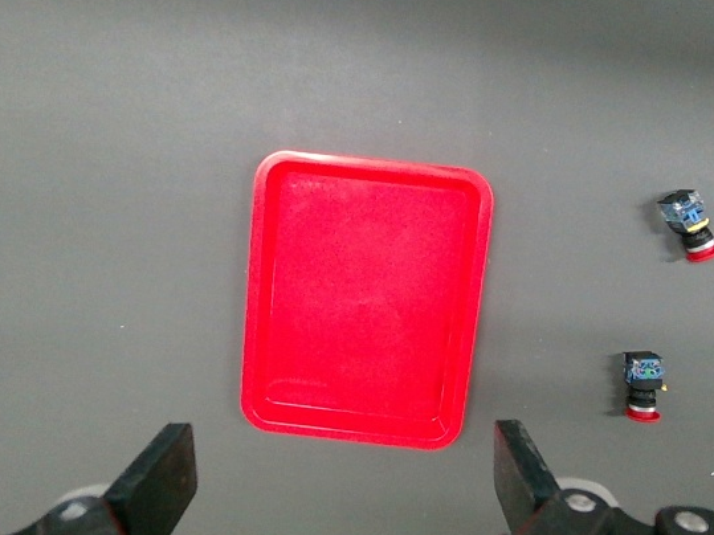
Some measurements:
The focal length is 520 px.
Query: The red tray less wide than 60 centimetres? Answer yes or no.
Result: yes
